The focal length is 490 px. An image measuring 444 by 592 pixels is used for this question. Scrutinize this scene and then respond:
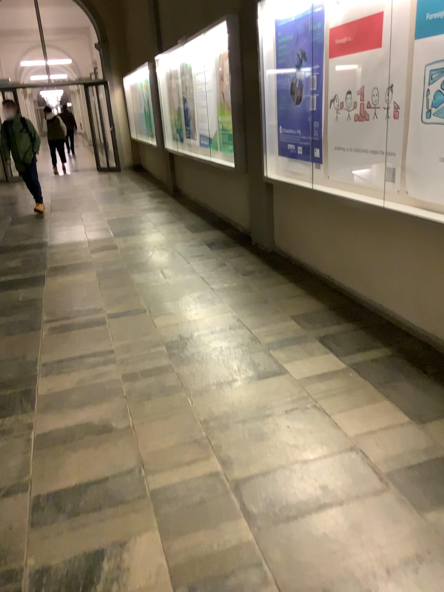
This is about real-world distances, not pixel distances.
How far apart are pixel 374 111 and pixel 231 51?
2450 mm

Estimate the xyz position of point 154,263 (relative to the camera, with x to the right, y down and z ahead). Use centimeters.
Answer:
(-63, -25, 470)

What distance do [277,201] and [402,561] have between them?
351cm

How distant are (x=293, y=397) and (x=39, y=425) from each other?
126 cm

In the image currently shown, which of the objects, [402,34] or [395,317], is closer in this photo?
[402,34]

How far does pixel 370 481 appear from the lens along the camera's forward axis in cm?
190

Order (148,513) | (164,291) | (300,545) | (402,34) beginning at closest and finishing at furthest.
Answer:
(300,545) < (148,513) < (402,34) < (164,291)

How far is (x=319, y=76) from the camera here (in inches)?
139

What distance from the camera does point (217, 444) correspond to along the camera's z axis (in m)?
2.16

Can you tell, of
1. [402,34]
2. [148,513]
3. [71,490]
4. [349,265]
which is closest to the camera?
[148,513]

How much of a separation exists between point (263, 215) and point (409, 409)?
283 centimetres

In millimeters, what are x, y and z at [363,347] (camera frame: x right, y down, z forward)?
(857, 346, 2965)

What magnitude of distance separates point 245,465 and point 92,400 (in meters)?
0.96

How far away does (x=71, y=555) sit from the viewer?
1.67 metres

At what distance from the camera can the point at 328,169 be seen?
356 centimetres

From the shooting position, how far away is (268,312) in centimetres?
353

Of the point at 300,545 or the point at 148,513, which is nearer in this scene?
the point at 300,545

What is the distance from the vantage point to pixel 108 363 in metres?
2.96

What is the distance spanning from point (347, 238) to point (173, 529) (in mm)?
2476

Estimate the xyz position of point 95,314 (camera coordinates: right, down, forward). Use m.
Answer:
(-0.95, 0.19, 3.69)

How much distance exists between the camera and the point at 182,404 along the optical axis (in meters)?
2.47

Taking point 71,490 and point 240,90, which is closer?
point 71,490

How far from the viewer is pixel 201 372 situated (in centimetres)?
278
